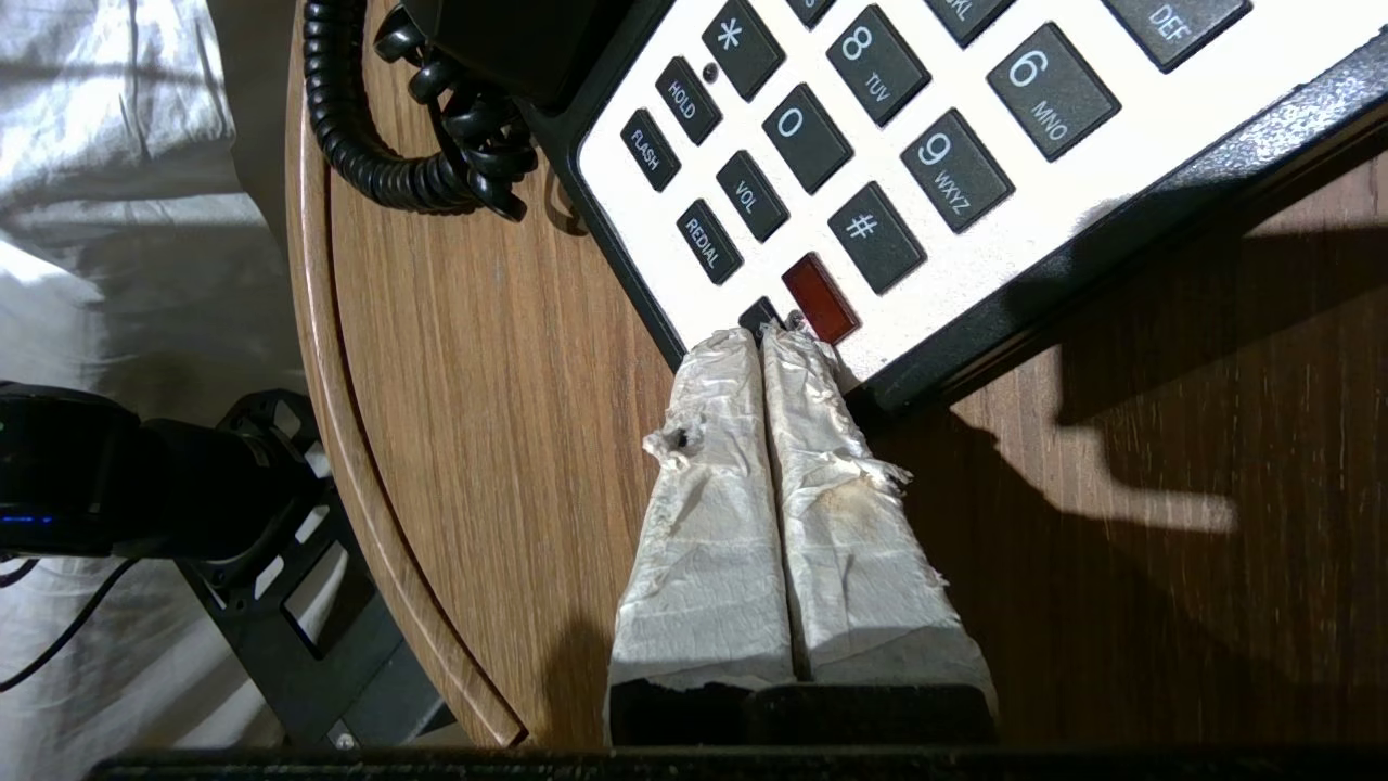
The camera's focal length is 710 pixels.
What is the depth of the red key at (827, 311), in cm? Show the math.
Real span ~ 1.5 cm
Edge pixels: (796, 264), (844, 338)
Span in the image = sqrt((844 - 796)**2 + (338 - 264)**2) = 88 px
Depth = focal length * real span / span in the image = 710 * 1.5 / 88 = 12.1 cm
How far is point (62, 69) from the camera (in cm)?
36.5
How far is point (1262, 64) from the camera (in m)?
0.08
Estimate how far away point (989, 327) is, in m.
0.10
